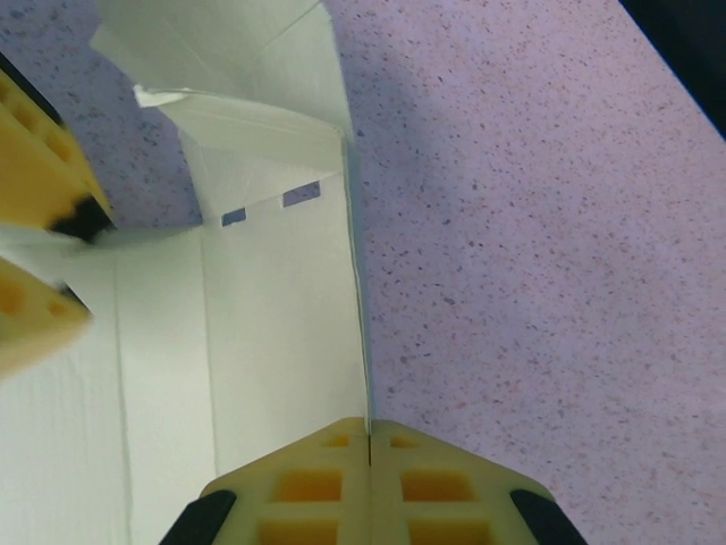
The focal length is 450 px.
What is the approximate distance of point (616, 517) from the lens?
0.275m

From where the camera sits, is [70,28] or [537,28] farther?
[537,28]

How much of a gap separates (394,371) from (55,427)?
0.512 feet

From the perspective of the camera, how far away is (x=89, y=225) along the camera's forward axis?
16.1cm

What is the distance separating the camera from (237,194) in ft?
0.589

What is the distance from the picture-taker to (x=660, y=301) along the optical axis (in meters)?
0.314

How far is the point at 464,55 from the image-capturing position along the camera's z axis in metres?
0.287

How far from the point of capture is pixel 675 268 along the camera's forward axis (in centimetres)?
32.4

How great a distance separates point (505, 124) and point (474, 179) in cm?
4.9

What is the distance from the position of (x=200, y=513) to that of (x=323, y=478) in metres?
0.020

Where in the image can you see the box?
(284, 329)

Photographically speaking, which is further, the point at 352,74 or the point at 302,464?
the point at 352,74

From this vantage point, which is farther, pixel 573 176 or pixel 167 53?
pixel 573 176

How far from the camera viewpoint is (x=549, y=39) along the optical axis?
1.032ft

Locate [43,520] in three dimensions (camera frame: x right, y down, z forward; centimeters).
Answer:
(-13.0, 9.8, 17.8)

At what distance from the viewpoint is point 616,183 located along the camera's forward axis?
0.316 metres

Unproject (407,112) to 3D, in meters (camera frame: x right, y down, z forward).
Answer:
(0.026, -0.099, 0.266)

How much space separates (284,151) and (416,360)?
0.144 meters
